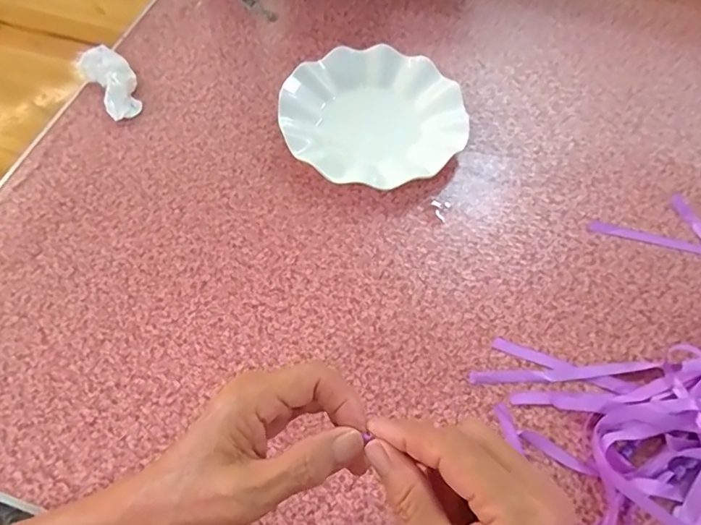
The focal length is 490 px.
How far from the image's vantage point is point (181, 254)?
428 mm

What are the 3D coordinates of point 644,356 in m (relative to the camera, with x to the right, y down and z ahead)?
(0.240, 0.077, 0.397)

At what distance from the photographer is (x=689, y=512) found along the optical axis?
33.9 cm

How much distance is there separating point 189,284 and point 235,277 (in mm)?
39

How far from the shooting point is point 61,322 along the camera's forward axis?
395mm

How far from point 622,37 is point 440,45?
223 millimetres

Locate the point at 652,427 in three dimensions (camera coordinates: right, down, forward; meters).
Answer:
(0.222, 0.121, 0.356)

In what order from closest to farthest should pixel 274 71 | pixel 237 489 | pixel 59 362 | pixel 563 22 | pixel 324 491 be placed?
pixel 237 489 → pixel 324 491 → pixel 59 362 → pixel 274 71 → pixel 563 22

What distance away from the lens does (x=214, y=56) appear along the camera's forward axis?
53.9 cm

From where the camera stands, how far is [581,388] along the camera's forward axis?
15.01 inches

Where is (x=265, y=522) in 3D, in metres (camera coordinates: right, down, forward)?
(-0.058, 0.177, 0.331)

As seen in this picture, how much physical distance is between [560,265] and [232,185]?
31.1 centimetres

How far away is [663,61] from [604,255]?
0.961 ft

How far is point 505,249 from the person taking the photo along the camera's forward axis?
44.1 cm

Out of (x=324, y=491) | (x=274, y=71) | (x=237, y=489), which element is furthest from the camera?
(x=274, y=71)

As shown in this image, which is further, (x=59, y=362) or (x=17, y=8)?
(x=17, y=8)

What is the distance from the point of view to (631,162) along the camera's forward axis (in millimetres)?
492

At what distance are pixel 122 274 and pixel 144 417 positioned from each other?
0.413 ft

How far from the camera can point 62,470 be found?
34.4 cm

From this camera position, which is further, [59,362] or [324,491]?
[59,362]

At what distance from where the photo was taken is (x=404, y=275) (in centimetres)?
42.5

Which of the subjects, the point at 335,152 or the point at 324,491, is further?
the point at 335,152

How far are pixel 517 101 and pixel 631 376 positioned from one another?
307 millimetres
